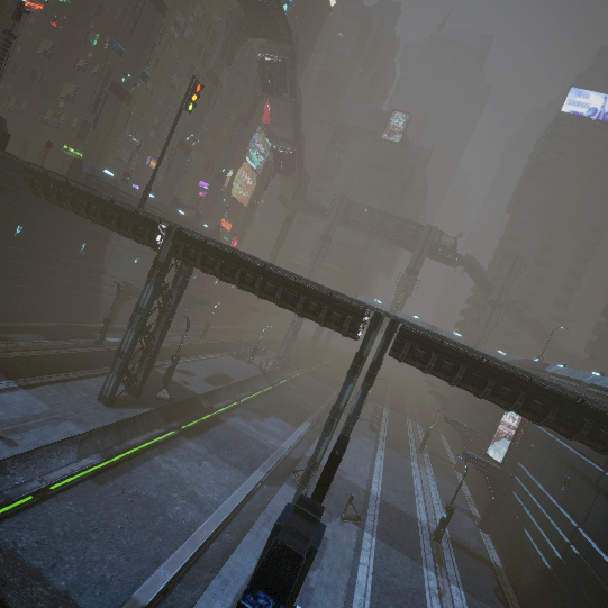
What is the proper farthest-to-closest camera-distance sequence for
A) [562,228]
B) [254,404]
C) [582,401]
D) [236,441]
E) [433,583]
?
1. [562,228]
2. [254,404]
3. [236,441]
4. [433,583]
5. [582,401]

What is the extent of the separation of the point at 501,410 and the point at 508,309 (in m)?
31.1

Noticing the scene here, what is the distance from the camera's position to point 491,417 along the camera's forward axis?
1501 inches

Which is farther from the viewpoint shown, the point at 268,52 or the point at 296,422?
the point at 268,52

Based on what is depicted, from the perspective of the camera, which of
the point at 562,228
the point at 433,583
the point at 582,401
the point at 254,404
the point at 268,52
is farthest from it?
the point at 562,228

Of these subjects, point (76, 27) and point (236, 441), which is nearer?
point (236, 441)

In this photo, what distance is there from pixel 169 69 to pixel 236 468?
156 feet

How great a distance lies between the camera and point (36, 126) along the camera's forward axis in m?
37.8

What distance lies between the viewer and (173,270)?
1747 inches

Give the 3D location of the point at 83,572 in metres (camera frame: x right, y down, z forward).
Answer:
(-8.05, 9.80, 13.07)

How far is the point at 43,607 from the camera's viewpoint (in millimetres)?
11473

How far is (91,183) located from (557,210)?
7859cm

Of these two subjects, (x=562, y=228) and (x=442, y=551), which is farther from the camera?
(x=562, y=228)

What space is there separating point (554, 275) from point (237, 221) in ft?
206

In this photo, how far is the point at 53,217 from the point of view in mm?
27760

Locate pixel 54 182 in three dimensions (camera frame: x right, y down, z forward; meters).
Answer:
(-16.70, -8.11, 23.72)

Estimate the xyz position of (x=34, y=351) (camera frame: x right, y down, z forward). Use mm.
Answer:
(-19155, 3347, 25236)

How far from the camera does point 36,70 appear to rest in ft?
120

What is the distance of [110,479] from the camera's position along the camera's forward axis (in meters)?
18.1

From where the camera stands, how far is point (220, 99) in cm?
5584

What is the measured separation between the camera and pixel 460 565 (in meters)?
21.9

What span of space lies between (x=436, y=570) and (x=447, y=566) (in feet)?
4.31

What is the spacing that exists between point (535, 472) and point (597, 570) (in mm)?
9336
